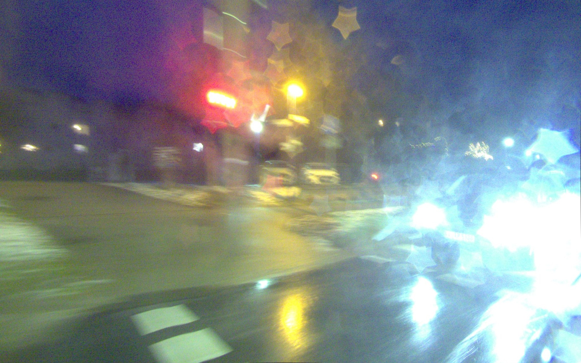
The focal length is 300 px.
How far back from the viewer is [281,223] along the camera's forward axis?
8.58 meters

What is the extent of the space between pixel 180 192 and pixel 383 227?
9.38m

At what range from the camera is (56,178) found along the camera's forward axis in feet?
118

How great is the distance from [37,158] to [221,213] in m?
42.3

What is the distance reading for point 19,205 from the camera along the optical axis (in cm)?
904

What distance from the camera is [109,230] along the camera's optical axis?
683 cm

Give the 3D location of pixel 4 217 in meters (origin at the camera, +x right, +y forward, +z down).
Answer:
(-6.99, 7.44, 0.94)

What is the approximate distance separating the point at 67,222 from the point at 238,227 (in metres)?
4.14

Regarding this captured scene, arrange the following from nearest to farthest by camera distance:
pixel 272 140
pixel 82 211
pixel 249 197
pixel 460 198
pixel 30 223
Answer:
1. pixel 460 198
2. pixel 30 223
3. pixel 82 211
4. pixel 249 197
5. pixel 272 140

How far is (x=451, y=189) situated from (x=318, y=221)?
3.41 m

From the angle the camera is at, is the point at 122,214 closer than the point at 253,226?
No

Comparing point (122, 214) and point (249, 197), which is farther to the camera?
point (249, 197)

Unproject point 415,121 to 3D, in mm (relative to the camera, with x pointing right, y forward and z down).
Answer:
(17698, 41402, -7480)

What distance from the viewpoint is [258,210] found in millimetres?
10445

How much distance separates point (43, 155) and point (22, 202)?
125 feet

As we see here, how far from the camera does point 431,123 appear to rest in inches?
1721

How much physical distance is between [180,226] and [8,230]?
3465 millimetres

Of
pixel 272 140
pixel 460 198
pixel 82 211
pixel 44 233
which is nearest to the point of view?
pixel 460 198

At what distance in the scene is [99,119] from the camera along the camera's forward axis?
44.3m

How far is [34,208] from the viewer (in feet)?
28.8

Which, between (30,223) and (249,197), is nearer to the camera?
(30,223)

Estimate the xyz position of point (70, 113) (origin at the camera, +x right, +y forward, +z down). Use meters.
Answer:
(-30.01, 41.66, -8.58)

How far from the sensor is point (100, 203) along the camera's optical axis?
402 inches
